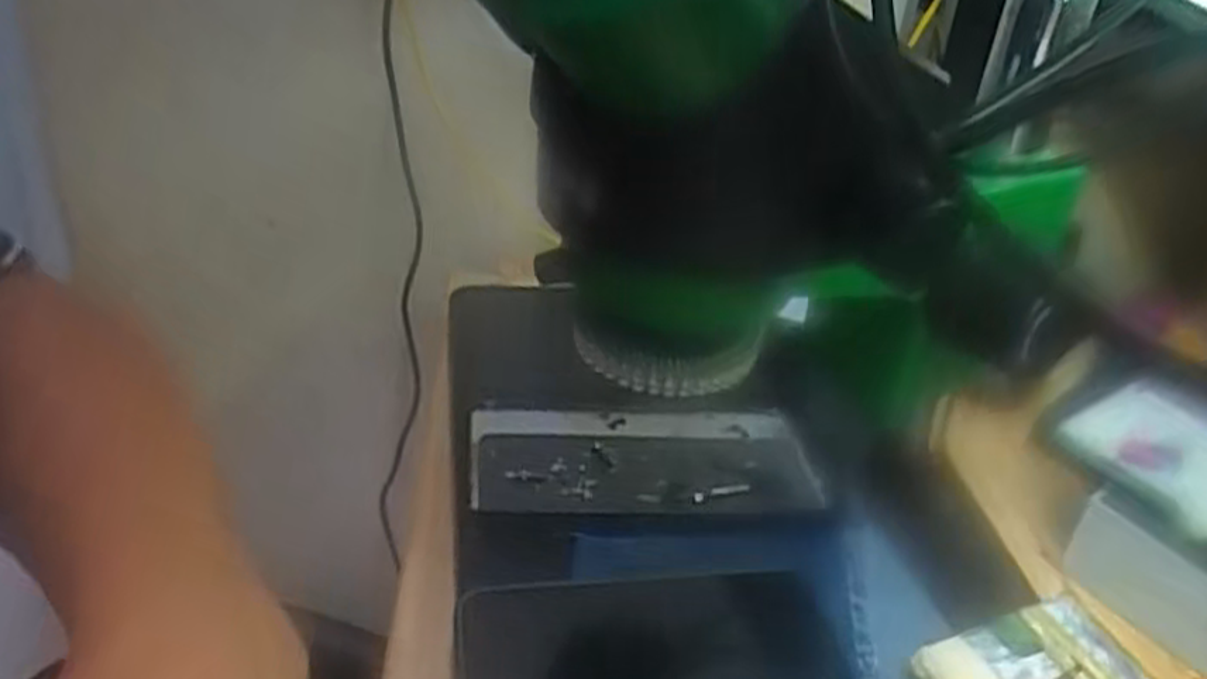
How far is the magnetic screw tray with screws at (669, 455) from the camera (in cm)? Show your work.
Opposite edges: (469, 464), (812, 464)
Physical size ≈ 16.8 cm
Apparent size = 812 − 469 = 343 px
Focal length ≈ 1040 px
Distance from the camera = focal length × physical size / apparent size = 1040 × 16.8 / 343 = 50.9 cm
